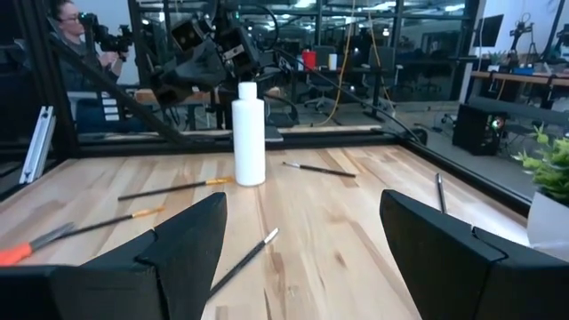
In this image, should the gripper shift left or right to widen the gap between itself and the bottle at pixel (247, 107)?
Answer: right
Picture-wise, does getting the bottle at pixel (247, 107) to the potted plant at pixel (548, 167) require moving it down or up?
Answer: down
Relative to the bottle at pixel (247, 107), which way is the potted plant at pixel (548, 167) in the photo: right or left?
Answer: right
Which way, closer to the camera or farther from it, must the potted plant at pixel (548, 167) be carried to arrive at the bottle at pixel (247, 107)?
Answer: farther
